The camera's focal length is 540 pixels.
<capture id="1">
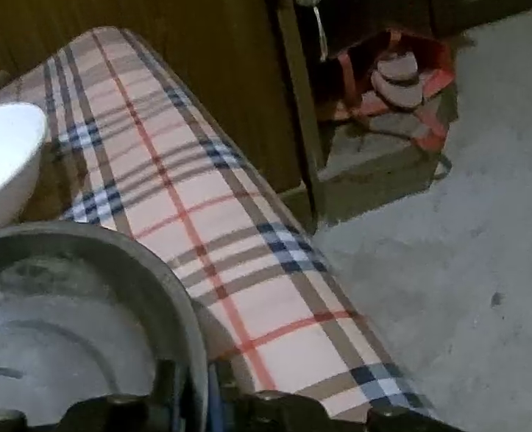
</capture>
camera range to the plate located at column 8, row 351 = 0.188 metres
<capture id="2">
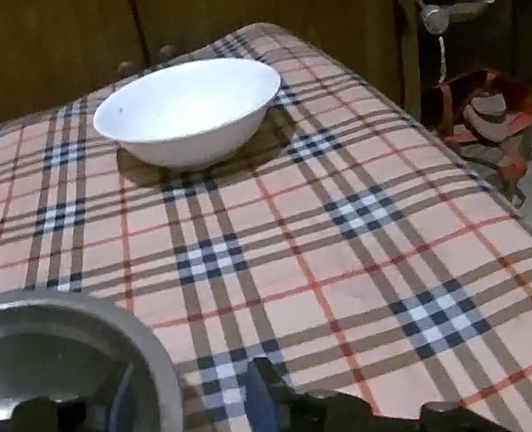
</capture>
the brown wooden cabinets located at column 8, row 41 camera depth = 0.651 metres
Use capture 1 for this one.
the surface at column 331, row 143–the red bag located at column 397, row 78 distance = 0.176 metres
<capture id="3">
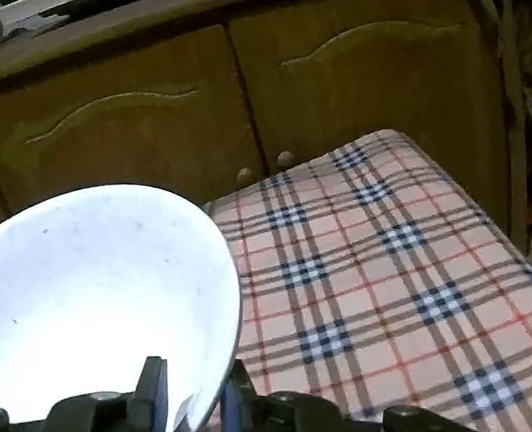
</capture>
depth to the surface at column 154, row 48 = 0.669 metres
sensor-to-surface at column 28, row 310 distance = 0.202 metres
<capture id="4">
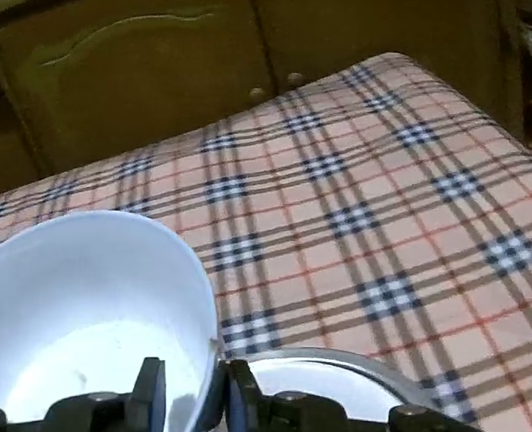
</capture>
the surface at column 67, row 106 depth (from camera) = 0.756 metres
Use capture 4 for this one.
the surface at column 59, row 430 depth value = 0.075 metres
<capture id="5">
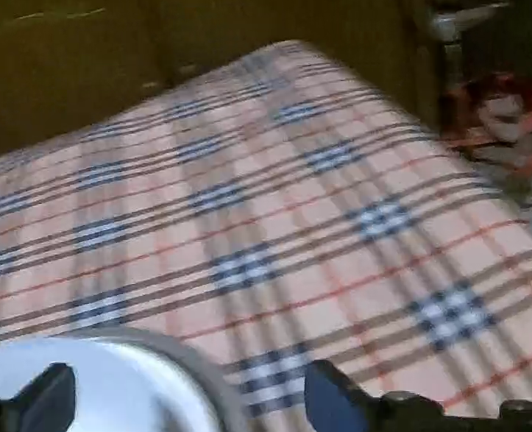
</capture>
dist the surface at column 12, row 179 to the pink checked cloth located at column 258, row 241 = 0.313 metres
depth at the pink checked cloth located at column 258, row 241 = 0.381 metres
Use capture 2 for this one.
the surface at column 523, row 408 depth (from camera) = 0.205 metres
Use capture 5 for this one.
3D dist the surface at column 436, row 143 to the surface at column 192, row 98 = 0.308 metres
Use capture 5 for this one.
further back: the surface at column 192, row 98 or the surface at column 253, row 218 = the surface at column 192, row 98
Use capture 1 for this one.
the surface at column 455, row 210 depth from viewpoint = 0.918 metres
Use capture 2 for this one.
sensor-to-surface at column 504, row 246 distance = 0.285 metres
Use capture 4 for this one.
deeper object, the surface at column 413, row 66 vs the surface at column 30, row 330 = the surface at column 413, row 66
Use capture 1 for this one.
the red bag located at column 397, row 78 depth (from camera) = 0.951 metres
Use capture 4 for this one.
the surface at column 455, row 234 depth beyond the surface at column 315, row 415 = 0.319 metres
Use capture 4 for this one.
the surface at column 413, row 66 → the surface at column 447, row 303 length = 0.423 metres
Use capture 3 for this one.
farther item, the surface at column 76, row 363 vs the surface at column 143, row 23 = the surface at column 143, row 23
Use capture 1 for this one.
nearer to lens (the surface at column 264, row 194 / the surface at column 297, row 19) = the surface at column 264, row 194
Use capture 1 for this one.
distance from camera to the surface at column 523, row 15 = 1.494 metres
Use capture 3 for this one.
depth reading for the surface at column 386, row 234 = 0.517 metres
